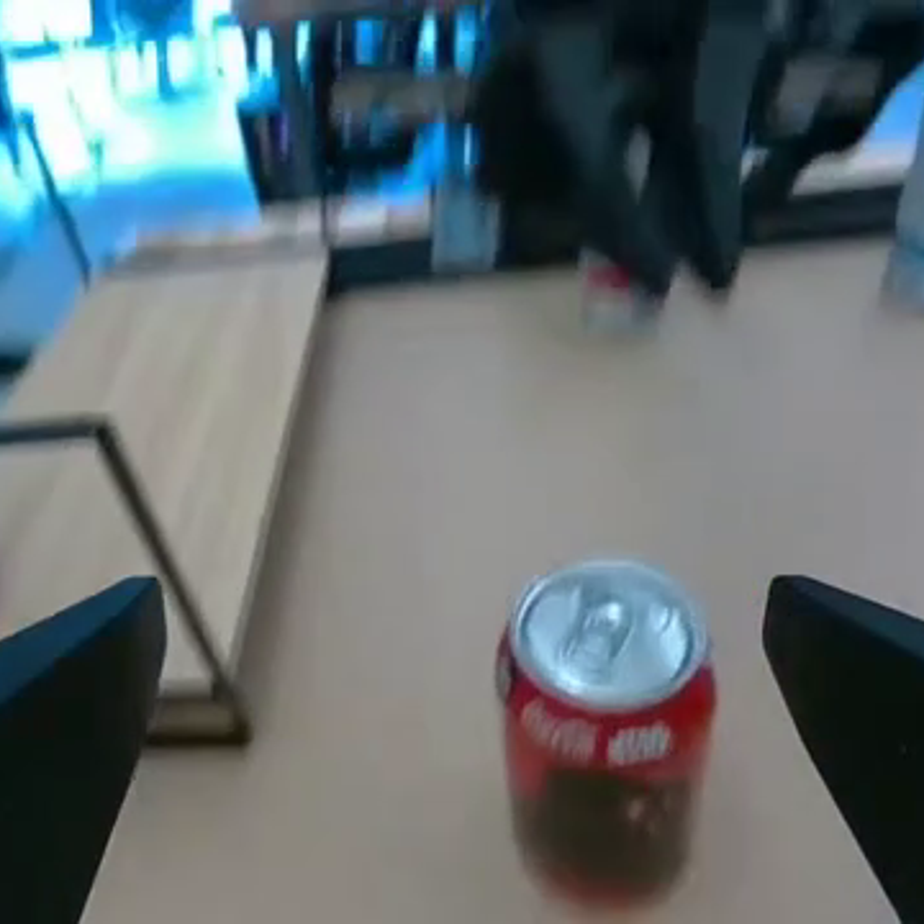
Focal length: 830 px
- Would you say the red cola can at (607, 694) is less than 200 millimeters from the gripper's fingertips? Reply YES or NO.
= YES
